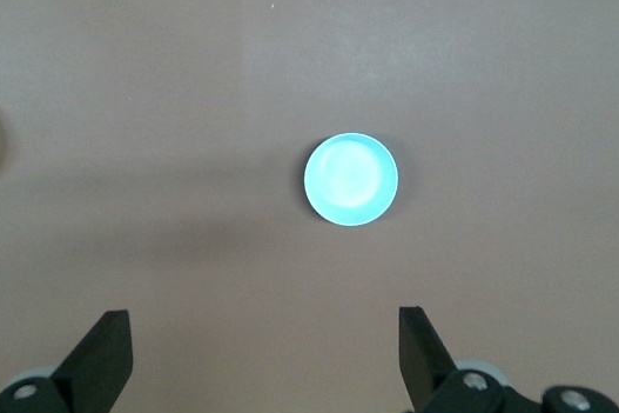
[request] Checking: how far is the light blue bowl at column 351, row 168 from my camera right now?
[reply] About 0.608 m from the camera.
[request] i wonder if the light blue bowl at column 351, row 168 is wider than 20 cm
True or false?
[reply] false
